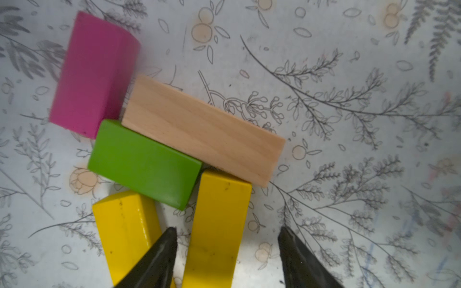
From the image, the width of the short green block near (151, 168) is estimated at 3.0 centimetres.
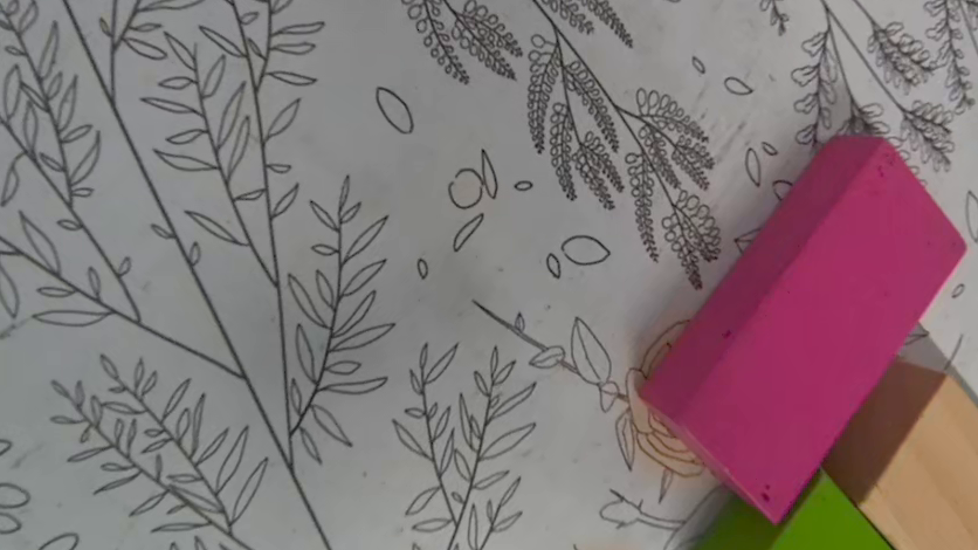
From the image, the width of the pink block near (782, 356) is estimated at 3.2 centimetres.
